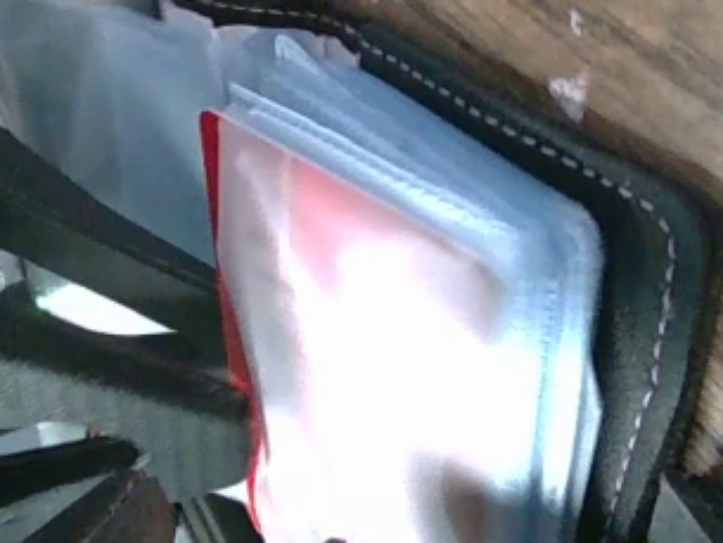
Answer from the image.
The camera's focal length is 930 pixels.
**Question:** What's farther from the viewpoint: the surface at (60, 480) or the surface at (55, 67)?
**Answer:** surface at (55, 67)

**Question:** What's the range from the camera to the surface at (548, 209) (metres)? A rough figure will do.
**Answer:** 0.09

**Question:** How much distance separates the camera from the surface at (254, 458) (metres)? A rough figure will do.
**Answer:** 0.15

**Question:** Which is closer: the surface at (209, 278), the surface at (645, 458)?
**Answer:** surface at (645, 458)

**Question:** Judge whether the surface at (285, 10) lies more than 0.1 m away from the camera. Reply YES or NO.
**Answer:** YES.

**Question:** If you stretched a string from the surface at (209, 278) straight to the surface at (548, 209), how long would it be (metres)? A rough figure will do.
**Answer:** 0.07

